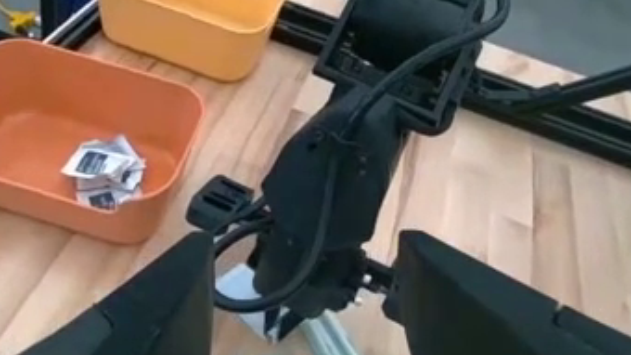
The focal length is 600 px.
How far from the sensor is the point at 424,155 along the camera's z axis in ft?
2.209

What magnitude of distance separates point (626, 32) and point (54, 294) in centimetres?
324.9

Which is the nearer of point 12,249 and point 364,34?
point 364,34

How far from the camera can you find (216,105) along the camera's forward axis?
0.641 m

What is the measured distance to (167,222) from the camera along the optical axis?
0.516 meters

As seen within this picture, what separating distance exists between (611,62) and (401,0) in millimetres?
2824

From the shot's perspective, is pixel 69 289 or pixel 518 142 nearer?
pixel 69 289

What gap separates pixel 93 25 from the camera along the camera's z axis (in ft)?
2.182

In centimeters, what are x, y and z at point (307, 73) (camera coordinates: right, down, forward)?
(-1.2, -12.5, 72.2)

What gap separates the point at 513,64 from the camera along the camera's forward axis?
856 millimetres

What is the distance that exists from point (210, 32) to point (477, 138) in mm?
331

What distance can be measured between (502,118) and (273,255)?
1.594 feet

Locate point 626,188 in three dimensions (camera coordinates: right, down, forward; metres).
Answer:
(0.355, 0.012, 0.729)

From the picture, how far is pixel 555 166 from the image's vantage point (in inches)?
28.38

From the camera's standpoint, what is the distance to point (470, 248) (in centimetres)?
59.4

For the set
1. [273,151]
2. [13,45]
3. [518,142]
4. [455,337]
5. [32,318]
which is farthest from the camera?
[518,142]

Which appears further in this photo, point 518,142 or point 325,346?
point 518,142

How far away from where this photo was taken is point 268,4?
703 millimetres

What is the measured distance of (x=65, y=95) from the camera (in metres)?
0.541

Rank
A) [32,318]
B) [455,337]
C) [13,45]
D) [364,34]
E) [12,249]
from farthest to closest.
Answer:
[13,45], [12,249], [32,318], [364,34], [455,337]

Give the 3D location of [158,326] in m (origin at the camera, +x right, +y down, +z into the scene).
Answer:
(-0.018, 0.017, 0.068)

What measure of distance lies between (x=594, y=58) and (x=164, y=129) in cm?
269.1

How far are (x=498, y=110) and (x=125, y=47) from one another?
0.450 metres
